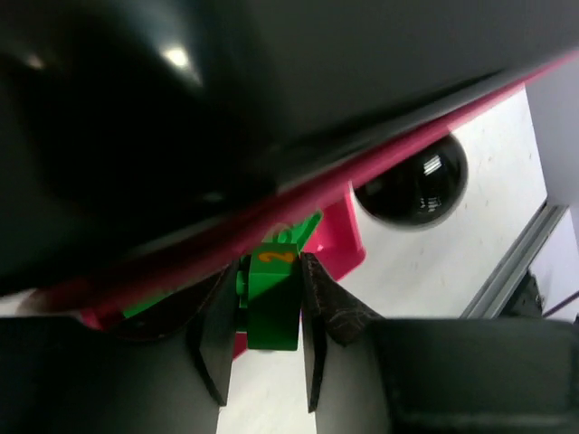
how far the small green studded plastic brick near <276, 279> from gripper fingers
3.3 cm.

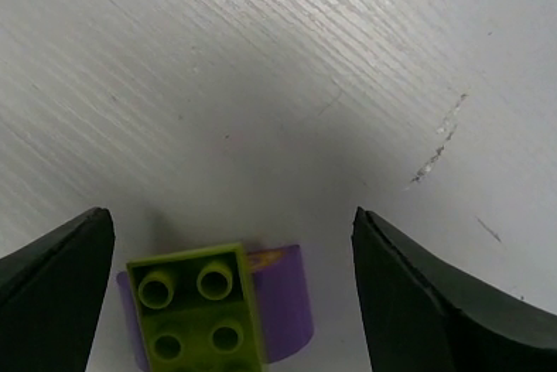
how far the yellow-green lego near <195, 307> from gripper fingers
2.5 cm.

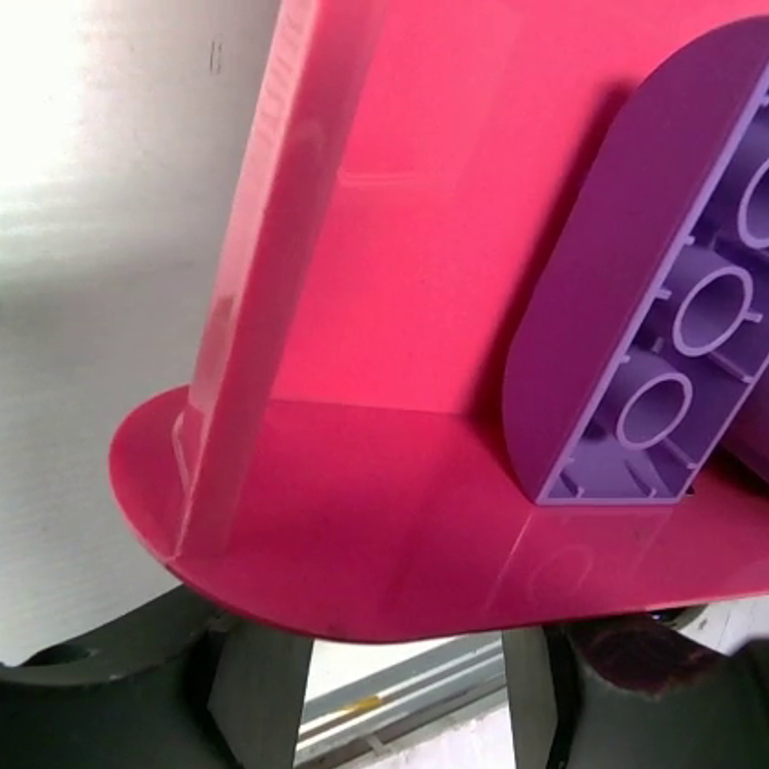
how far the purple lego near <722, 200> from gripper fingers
8.7 cm.

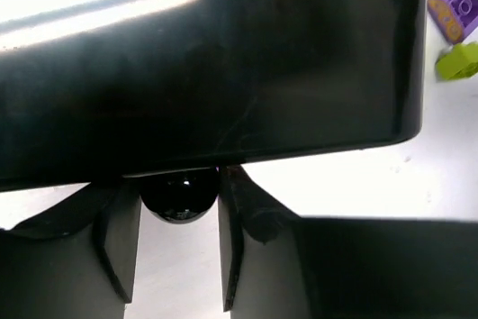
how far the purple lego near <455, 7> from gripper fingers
32.1 cm.

